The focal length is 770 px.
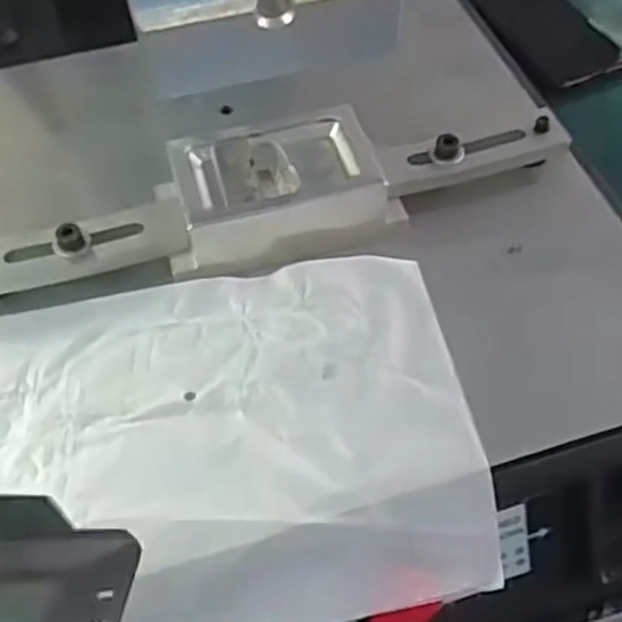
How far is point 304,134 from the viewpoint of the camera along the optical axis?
0.41 m

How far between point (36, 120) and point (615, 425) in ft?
1.21

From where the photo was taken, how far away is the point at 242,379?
360 millimetres

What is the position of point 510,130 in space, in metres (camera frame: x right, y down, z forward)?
(0.109, -0.098, 0.424)

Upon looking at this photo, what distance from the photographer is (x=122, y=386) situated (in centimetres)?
36.1

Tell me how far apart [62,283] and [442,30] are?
0.953ft

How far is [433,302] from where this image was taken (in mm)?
390

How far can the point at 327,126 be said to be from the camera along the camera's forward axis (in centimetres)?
41.1

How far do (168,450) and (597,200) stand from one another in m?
0.26

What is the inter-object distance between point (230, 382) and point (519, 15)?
1.464ft

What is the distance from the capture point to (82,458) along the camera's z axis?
33.9cm

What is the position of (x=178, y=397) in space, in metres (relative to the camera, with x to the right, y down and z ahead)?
(-0.061, 0.040, 0.357)

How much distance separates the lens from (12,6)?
0.54 meters

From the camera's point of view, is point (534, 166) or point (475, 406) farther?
point (534, 166)

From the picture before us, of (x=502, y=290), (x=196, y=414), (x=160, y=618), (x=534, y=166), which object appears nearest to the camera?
(x=160, y=618)

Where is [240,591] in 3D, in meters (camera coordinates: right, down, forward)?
(-0.029, 0.116, 0.315)

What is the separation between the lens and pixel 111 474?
0.33 meters

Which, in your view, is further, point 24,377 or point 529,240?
point 529,240

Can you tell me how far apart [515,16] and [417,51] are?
0.643 feet

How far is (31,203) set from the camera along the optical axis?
437mm

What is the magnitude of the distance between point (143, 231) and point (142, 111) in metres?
0.11

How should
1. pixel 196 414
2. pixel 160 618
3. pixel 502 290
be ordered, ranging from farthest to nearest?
pixel 502 290 > pixel 196 414 > pixel 160 618

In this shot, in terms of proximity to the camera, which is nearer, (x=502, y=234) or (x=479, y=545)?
(x=479, y=545)
